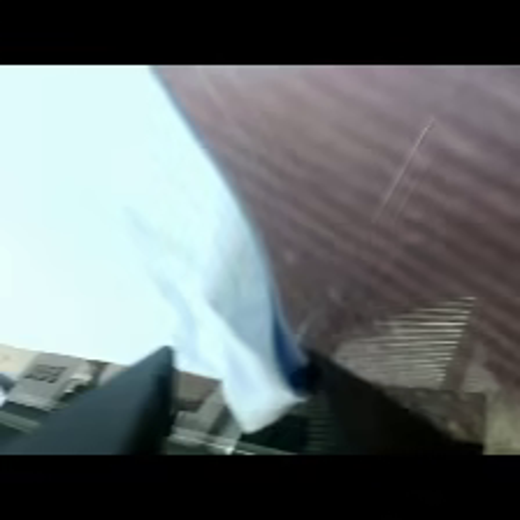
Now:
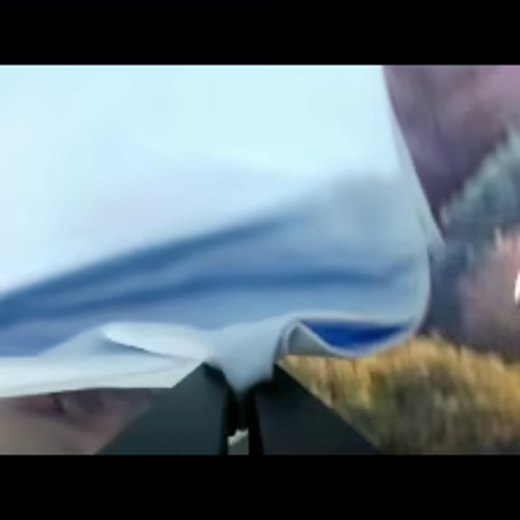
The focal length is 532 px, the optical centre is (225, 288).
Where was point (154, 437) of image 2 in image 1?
on the gripper
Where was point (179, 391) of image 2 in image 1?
on the gripper
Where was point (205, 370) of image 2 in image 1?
on the gripper
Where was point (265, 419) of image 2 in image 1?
on the gripper
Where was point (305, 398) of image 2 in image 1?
on the gripper
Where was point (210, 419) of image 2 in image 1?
on the gripper
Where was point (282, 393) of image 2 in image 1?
on the gripper
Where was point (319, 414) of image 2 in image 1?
on the gripper
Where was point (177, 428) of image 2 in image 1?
on the gripper
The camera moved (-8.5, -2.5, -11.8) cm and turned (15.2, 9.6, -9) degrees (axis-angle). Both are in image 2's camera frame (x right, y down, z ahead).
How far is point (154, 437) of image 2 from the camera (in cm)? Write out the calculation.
Match in image 1: it moves with the camera, so can't triangulate
Depth ≈ 10.4 cm
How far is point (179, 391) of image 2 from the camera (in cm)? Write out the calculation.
Match in image 1: it moves with the camera, so can't triangulate
Depth ≈ 12.8 cm
